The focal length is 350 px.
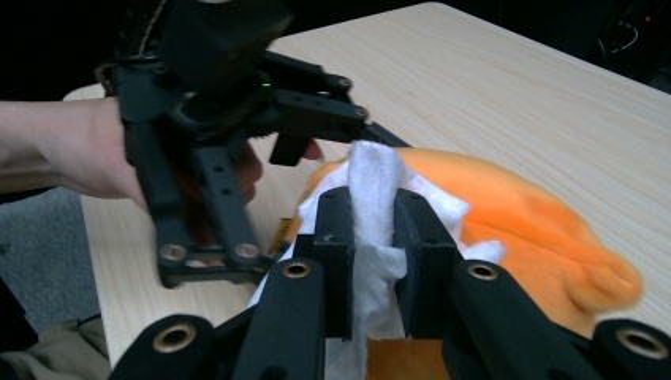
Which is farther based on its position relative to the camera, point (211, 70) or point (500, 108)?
point (500, 108)

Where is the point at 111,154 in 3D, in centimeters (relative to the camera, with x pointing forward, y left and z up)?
(15.0, 9.8, 1.6)

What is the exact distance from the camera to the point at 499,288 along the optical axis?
61mm

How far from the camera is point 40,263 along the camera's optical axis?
1.031m

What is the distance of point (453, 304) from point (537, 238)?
80 millimetres

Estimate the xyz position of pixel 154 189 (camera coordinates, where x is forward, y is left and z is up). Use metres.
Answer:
(0.114, 0.060, 0.000)

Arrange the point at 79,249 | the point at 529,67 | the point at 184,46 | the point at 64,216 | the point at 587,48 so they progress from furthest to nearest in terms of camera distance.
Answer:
the point at 587,48 > the point at 64,216 > the point at 79,249 > the point at 529,67 > the point at 184,46

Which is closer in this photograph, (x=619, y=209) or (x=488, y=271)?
(x=488, y=271)

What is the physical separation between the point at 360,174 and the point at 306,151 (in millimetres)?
86

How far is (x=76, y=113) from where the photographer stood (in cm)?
16.1

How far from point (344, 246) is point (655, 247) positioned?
0.981ft

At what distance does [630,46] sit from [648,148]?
56.58 inches

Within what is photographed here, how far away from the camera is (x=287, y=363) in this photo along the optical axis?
46mm

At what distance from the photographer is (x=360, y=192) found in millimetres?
106

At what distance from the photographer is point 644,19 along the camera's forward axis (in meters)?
1.299

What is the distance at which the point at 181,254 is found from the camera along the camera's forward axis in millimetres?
110

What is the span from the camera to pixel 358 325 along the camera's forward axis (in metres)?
0.082

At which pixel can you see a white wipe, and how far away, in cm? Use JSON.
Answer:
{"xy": [372, 197], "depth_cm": 10.3}
